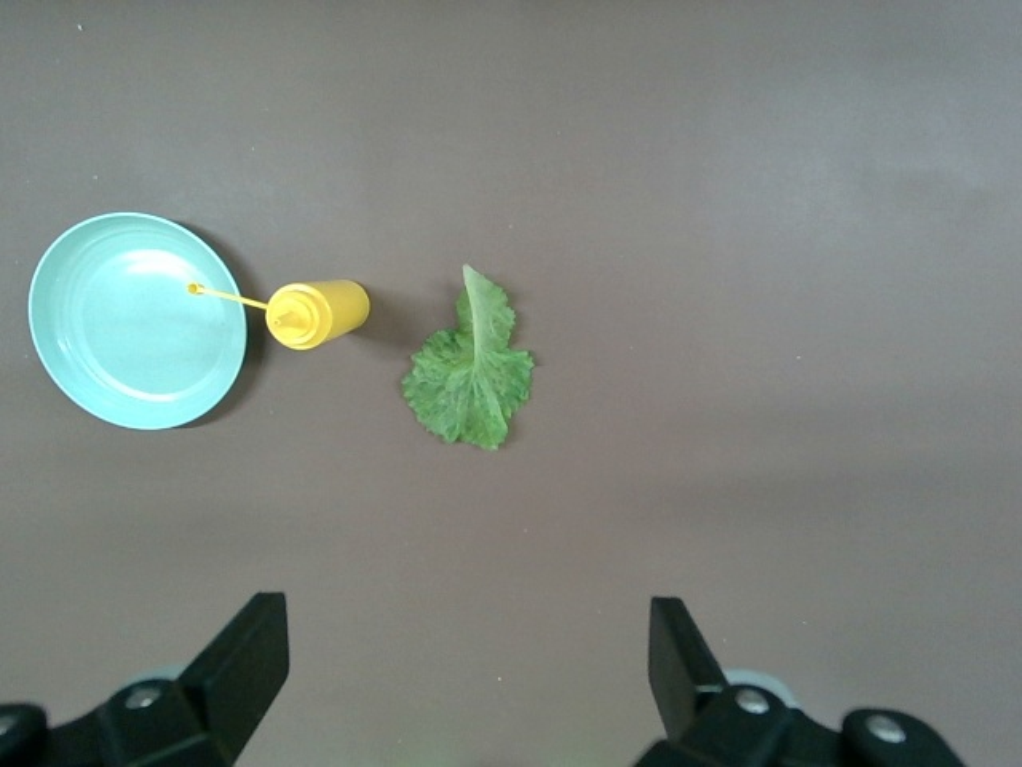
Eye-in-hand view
1. How far should the green lettuce leaf at [473, 373] move left/right, up/down and forward/back, in the camera's frame, to reach where the mint green plate at [128, 329] is?
32.8 cm to the left, then 4.1 cm up, then 0.4 cm forward
2. What horizontal direction, left or right, takes the green lettuce leaf to the yellow squeeze bottle in this picture?
left
3. From what you can see, is the mint green plate at [128, 329] too wide to fit between fingers opened to 36 cm? Yes or no?
no
